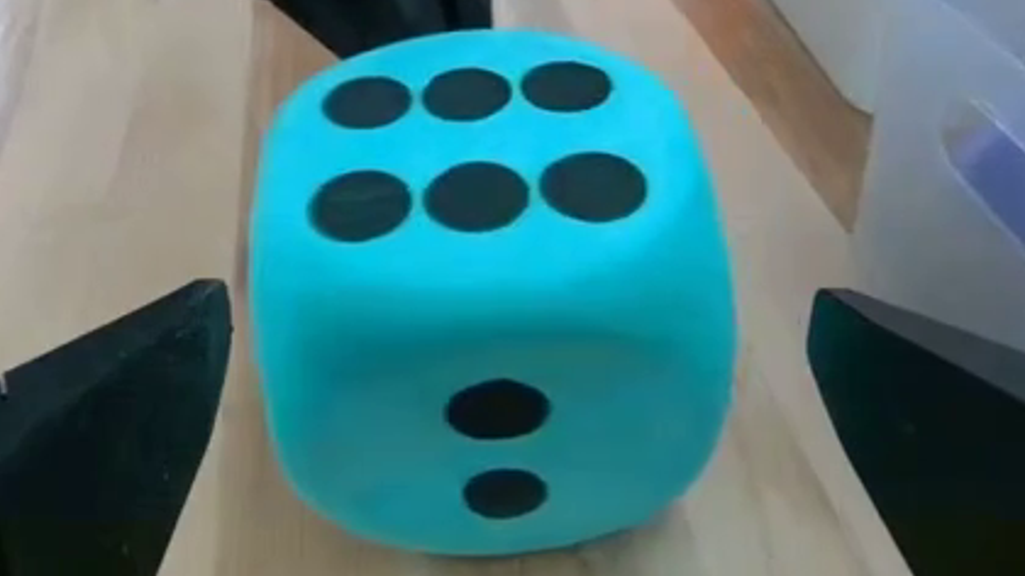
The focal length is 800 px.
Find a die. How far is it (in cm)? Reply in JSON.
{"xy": [425, 401], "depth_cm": 11.8}
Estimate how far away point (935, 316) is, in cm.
19.1
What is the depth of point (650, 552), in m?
0.164
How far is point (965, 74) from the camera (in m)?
0.160
